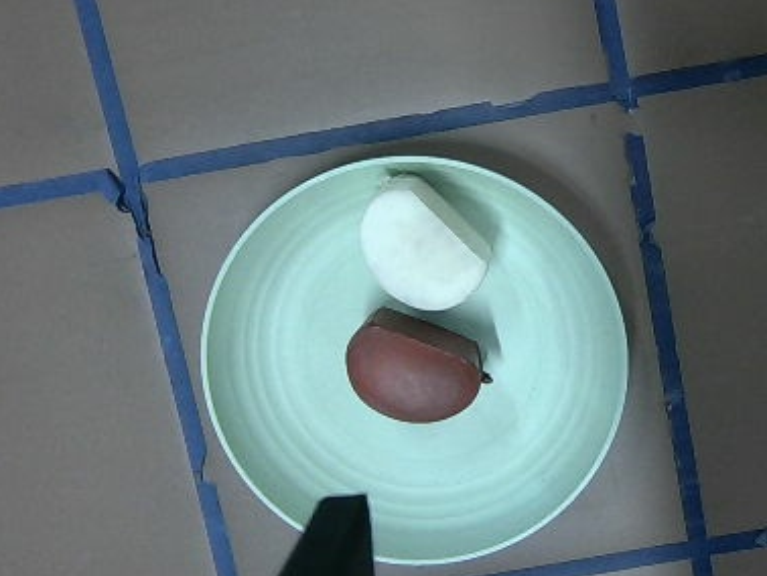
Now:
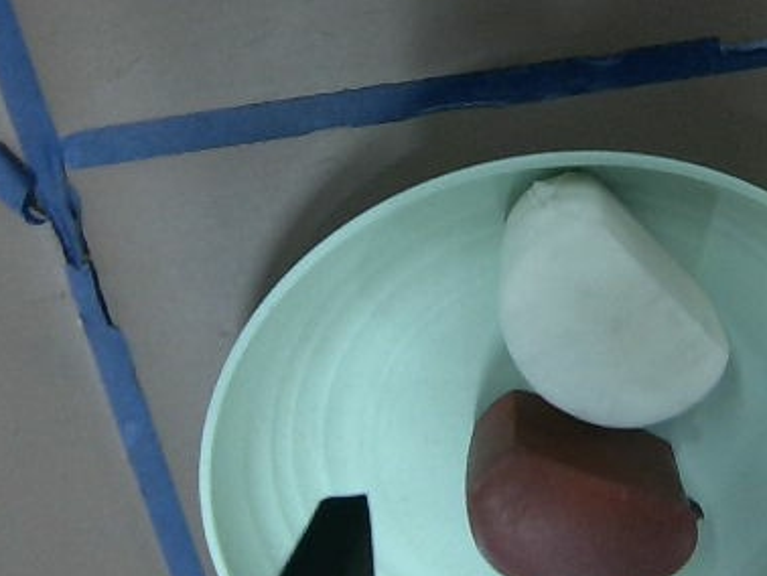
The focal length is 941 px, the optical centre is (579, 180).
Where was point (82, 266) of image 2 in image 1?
[146, 238]
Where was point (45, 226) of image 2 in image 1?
[128, 214]
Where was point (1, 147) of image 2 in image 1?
[108, 171]
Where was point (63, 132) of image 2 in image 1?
[141, 163]
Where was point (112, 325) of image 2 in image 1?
[160, 274]
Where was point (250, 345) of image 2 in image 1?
[231, 269]
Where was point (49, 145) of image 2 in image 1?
[133, 169]
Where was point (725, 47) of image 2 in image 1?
[494, 106]
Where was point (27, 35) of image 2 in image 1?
[126, 110]
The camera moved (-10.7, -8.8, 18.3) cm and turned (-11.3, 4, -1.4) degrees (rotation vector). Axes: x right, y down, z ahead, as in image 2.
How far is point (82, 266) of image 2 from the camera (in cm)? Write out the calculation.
In image 1: (146, 238)
Lens distortion: small
With the camera's turn undone = (146, 238) rotated by (11.3, -4, 1.4) degrees = (60, 38)
Parallax in y = 38 - 266 = -228 px
Pixels from centre = 38 - 180 = -142 px
Depth = (focal length · move down - pixels from centre · move ahead) / parallax = (941 · (-8.8) - (-142) · 18.3) / (-228) = (-8280.8 - (-2598.6)) / (-228) = -5682.2 / (-228) = 24.9 cm
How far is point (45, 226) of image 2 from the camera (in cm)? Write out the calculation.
In image 1: (128, 214)
Lens distortion: small
With the camera's turn undone = (128, 214) rotated by (11.3, -4, 1.4) degrees = (39, 12)
Parallax in y = 12 - 226 = -214 px
Pixels from centre = 12 - 180 = -168 px
Depth = (focal length · move down - pixels from centre · move ahead) / parallax = (941 · (-8.8) - (-168) · 18.3) / (-214) = (-8280.8 - (-3074.4)) / (-214) = -5206.4 / (-214) = 24.3 cm
